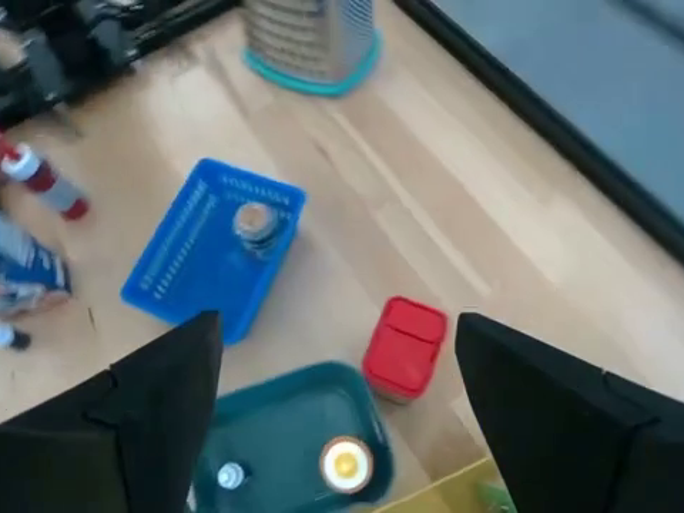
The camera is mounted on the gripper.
Q1. Asked to hand over the right-hand one of the two as seen in the picture, which would you give, the small bottle at (x=29, y=170) or the grater?
[A] the grater
[B] the small bottle
A1. [A] the grater

Q2. To make the grater bump the small bottle at (x=29, y=170) by a sideways shove, should the shove go leftward or rightward, as the camera sees it?
[A] rightward
[B] leftward
A2. [B] leftward

Q3. Trimming the image from the top edge downward, which of the grater or the small bottle at (x=29, y=170) stays visible longer?
[A] the small bottle
[B] the grater
A3. [A] the small bottle

